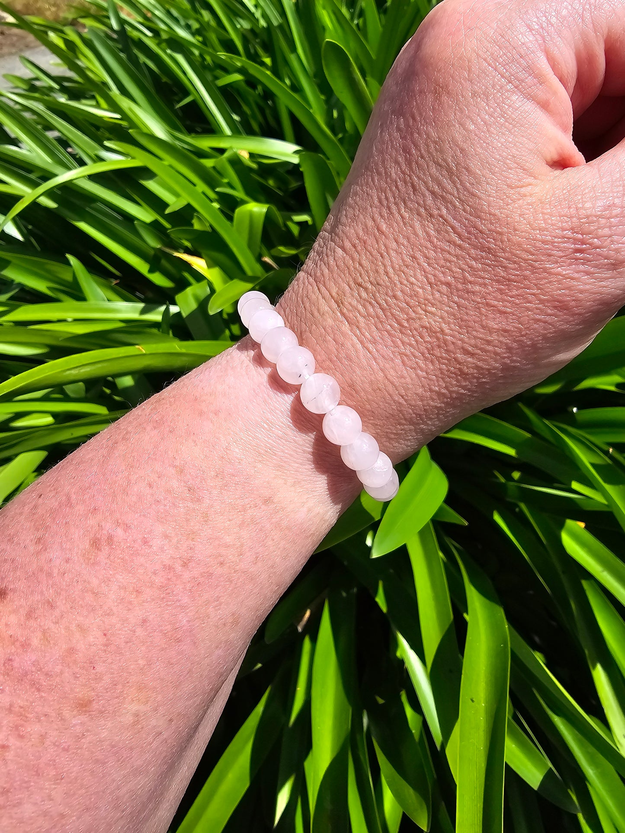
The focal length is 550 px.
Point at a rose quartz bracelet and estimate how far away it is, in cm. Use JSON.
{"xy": [318, 395], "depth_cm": 14.1}
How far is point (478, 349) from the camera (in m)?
0.14
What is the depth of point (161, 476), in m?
0.14
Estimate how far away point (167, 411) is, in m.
0.15
